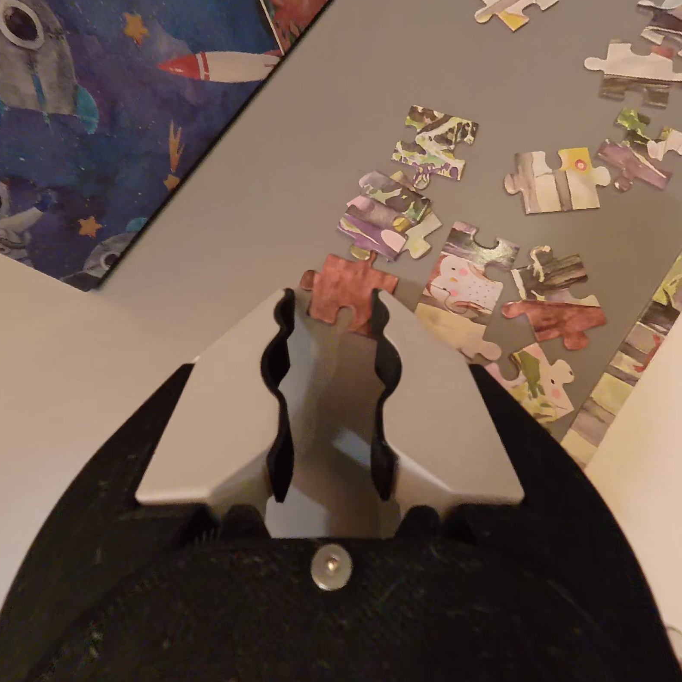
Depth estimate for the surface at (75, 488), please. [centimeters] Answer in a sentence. The camera sees the surface at (75, 488) at a depth of 6 cm.
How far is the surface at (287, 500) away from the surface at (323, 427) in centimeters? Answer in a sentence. The actual distance between the surface at (287, 500) and the surface at (323, 427) is close to 3 cm.
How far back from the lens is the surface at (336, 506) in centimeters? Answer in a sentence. The surface at (336, 506) appears at a camera distance of 14 cm.
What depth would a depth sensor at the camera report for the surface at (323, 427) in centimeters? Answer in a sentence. The distance from the camera to the surface at (323, 427) is 15 cm.
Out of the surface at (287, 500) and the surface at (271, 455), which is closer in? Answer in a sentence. When the surface at (287, 500) and the surface at (271, 455) are compared by distance to the camera, the closer is the surface at (271, 455).
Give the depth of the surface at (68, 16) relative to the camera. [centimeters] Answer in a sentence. The surface at (68, 16) lies at roughly 11 cm from the camera.
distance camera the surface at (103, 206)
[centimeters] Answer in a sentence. The distance from the camera to the surface at (103, 206) is 14 cm.
